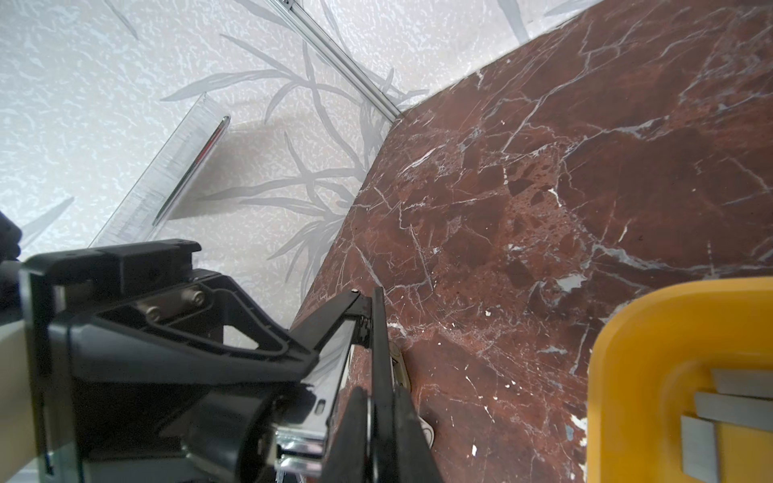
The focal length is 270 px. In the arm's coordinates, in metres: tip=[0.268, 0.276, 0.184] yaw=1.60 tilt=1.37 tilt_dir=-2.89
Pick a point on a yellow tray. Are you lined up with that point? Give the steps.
Yellow tray: at (693, 327)
Where the gripper would land if lowered vertically: (575, 465)
Offset right in the picture ≈ 0.094 m
Offset up in the picture ≈ 0.039 m
Picture right, in the arm's axes = (cos(yaw), sin(yaw)) = (cos(1.60), sin(1.60)) = (-0.029, 1.000)
Picture up, in the arm's axes = (-sin(yaw), cos(yaw)) = (-1.000, -0.029)
Move = offset right × picture right + offset up × picture up = 0.094 × (-0.029, 1.000) + 0.039 × (-1.000, -0.029) = (-0.042, 0.093) m
Target = tip + move = (0.268, 0.276) + (-0.042, 0.093) = (0.226, 0.369) m
Length of the move = √((-0.042)² + 0.093²) = 0.102 m
Lined up (within 0.02 m)? 0.102 ≥ 0.02, so no
